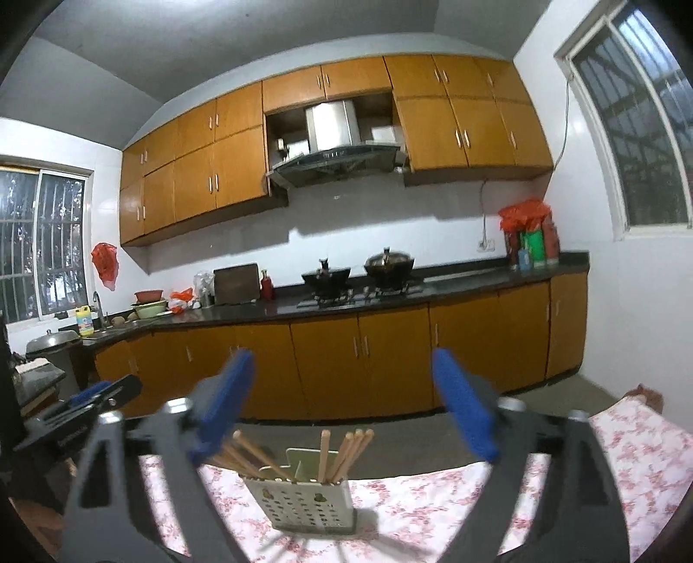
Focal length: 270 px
How far is pixel (123, 227) from me, looking through this camera? No need to be exact. Answer in a sentence.
Answer:
The distance between the camera and pixel (123, 227) comes out to 178cm.
Pixel (348, 114) and pixel (402, 245): which of them is farther from the lens? Answer in a sentence.
Answer:
Comparing how far pixel (348, 114) and pixel (402, 245) are from the camera, the farther is pixel (402, 245).
is pixel (432, 325) closer than 100cm to the camera
Yes or no?
Answer:
no
